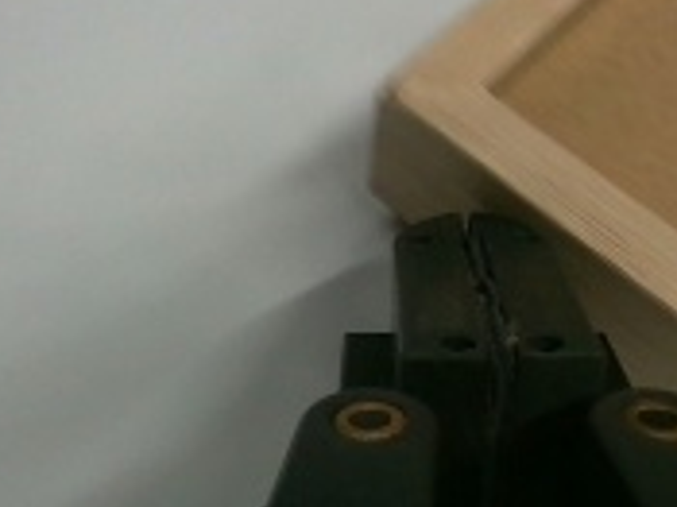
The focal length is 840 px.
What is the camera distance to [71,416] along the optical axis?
0.111 metres

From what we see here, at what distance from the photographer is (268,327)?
118 mm

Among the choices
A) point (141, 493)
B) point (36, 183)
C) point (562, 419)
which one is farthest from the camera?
point (36, 183)

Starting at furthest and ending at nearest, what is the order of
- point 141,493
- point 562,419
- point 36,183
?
point 36,183, point 141,493, point 562,419

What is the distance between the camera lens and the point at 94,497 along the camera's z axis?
10.7 cm

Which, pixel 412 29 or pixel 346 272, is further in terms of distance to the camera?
pixel 412 29

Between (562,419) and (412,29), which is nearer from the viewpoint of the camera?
(562,419)

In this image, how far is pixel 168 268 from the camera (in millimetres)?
121

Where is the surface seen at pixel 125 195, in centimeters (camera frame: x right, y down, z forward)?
(-3.1, -0.9, 12.7)

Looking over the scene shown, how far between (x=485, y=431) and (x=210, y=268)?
57 millimetres

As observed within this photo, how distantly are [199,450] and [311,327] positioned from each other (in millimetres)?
23

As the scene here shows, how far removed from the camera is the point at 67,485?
10.7 cm

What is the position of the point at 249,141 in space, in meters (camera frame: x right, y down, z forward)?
(-0.014, -0.017, 0.132)

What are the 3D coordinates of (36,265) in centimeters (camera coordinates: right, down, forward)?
(-4.2, 0.2, 12.1)

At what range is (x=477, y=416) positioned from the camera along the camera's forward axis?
0.076 metres

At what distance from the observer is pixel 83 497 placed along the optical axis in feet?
0.350

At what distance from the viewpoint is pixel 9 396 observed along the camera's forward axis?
11.2 cm

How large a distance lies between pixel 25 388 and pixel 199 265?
0.028 m

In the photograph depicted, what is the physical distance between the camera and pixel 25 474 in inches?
4.25

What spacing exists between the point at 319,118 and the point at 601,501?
0.269ft

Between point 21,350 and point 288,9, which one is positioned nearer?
point 21,350

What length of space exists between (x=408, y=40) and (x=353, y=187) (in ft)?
0.100

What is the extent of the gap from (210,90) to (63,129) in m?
0.023
